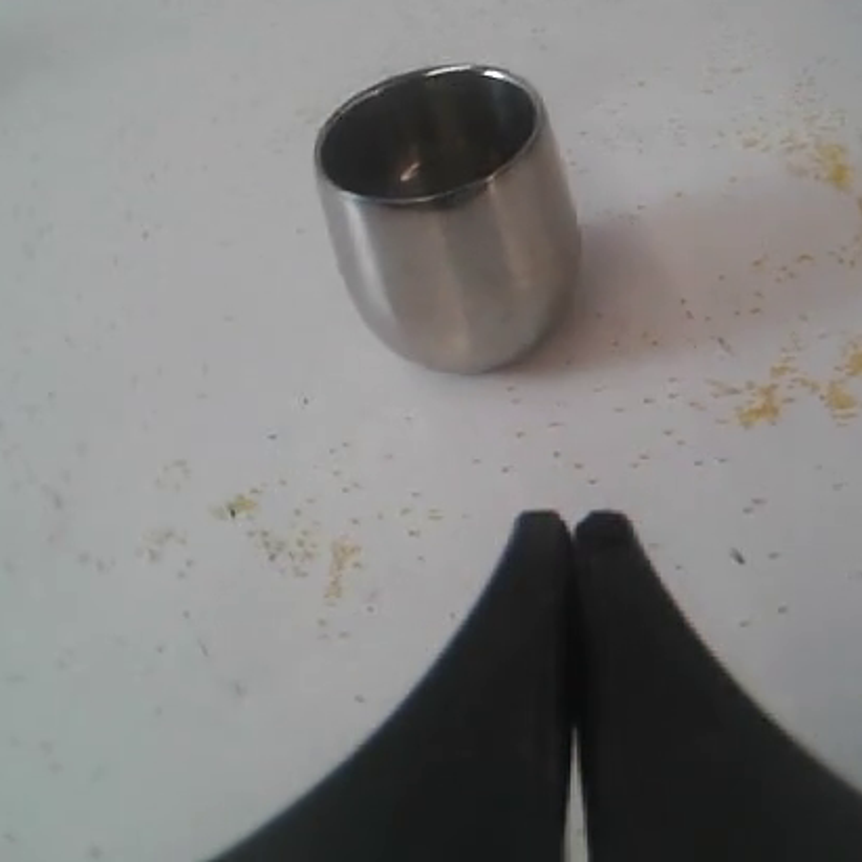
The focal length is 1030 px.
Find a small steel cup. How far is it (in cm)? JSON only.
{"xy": [451, 214], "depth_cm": 27.4}
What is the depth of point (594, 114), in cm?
42.4
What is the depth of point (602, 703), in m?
0.080
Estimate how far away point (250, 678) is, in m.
0.263
